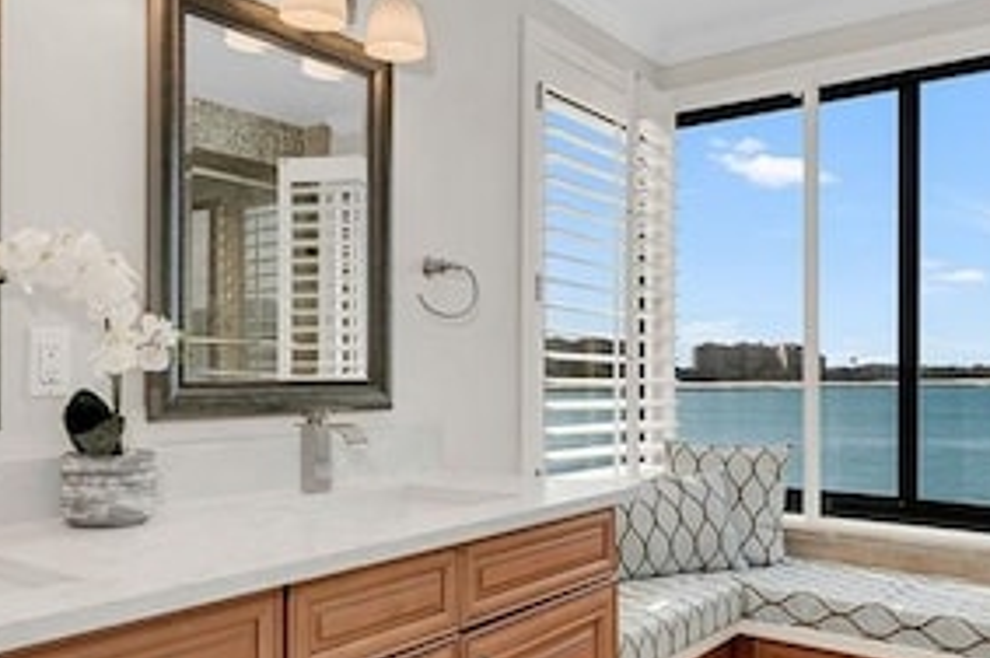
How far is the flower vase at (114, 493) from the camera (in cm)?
152.0
